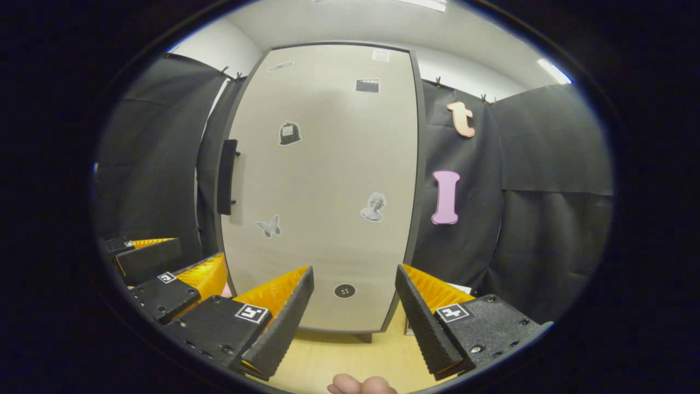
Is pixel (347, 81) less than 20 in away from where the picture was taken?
Yes
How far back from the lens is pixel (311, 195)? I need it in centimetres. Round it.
Roughly 27 cm from the viewpoint.
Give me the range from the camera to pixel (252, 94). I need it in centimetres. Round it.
Roughly 26 cm from the viewpoint.
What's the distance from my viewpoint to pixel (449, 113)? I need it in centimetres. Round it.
Approximately 69 cm.
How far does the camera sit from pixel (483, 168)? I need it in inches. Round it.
Its depth is about 26 in.
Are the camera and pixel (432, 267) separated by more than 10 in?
Yes
